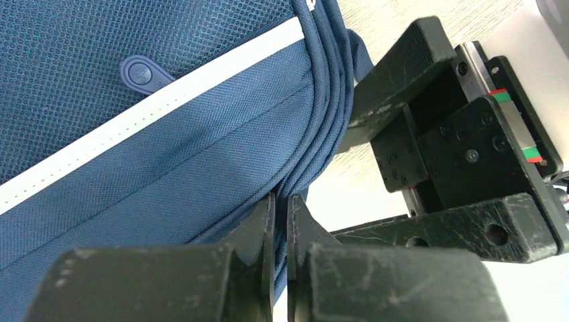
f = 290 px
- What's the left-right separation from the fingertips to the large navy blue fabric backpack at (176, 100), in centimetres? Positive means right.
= -4.0
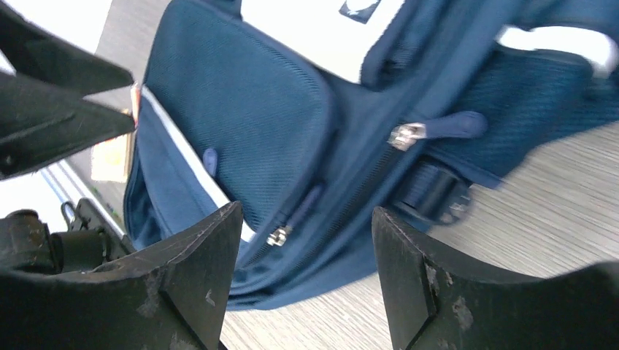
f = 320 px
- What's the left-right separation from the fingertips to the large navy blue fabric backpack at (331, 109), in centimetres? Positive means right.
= +1.4
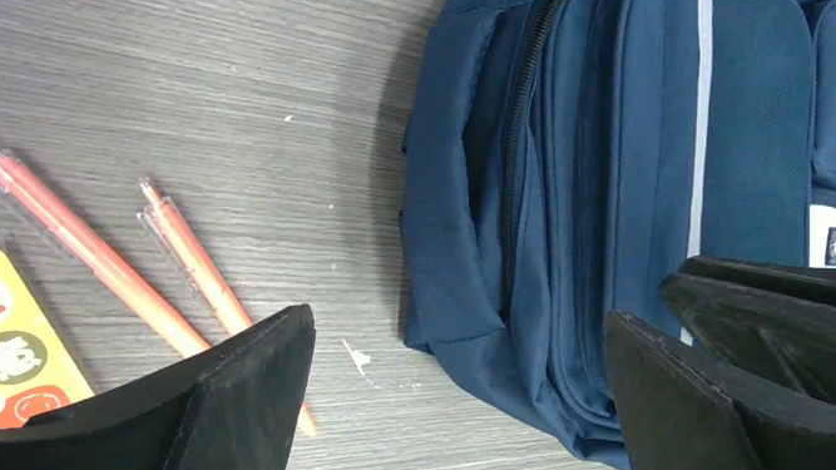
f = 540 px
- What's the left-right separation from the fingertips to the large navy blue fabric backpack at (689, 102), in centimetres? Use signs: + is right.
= +12.0
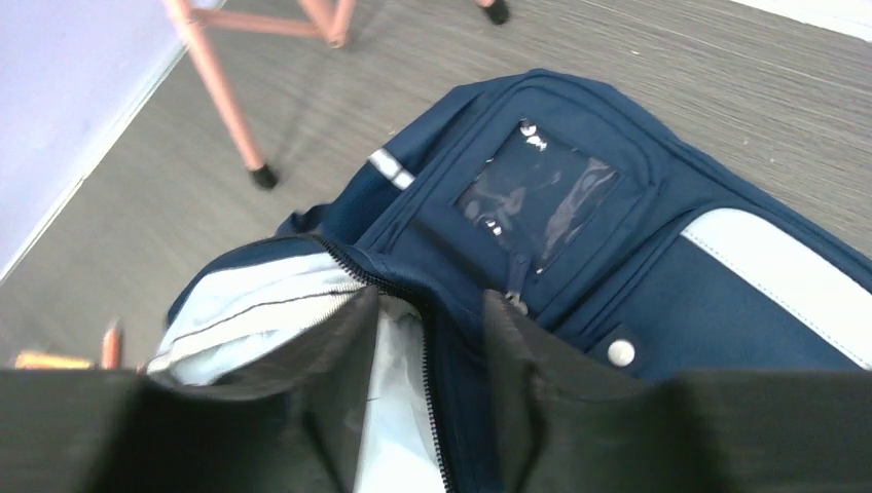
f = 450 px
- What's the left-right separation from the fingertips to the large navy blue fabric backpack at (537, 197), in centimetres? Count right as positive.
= +6.6
